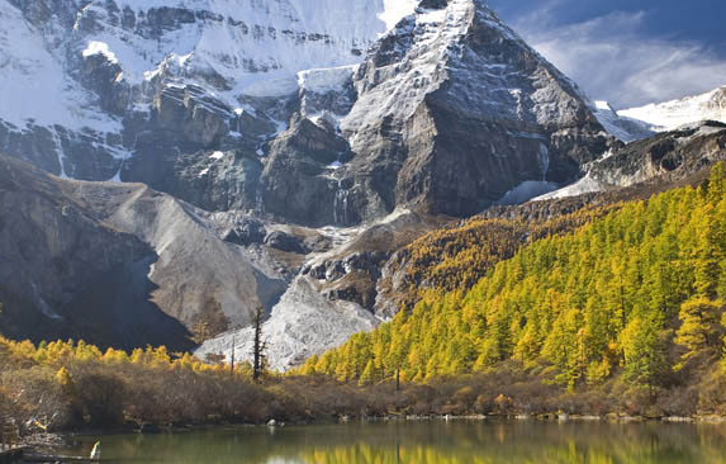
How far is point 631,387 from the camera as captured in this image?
57.9 metres

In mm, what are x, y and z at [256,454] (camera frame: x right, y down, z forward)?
(-5822, 12213, 40974)

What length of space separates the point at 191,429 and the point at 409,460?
36255 millimetres

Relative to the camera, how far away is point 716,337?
184 ft

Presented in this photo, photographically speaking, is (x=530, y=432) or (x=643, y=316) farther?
(x=643, y=316)

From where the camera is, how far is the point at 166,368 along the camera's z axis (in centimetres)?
7108

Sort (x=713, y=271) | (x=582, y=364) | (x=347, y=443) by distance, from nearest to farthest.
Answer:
(x=347, y=443) < (x=713, y=271) < (x=582, y=364)

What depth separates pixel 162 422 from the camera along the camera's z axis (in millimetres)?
63506

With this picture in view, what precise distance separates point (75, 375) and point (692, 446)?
4324 centimetres

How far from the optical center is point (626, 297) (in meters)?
69.1

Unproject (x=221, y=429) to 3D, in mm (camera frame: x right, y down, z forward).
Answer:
(-12676, 17673, 67031)

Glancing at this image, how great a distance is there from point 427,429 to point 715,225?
28.1m

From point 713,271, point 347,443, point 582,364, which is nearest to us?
point 347,443

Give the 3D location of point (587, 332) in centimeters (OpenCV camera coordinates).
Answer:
(2056, 927, 6839)

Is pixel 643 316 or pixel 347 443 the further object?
pixel 643 316

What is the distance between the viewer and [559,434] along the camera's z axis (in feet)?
154

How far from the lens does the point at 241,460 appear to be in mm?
37194

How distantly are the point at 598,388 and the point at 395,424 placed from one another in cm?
1982

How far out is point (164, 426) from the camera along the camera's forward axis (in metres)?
63.2

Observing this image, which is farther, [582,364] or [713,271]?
[582,364]

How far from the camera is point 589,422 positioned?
58.4m

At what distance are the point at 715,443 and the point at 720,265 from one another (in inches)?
943

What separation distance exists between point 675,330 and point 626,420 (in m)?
8.48
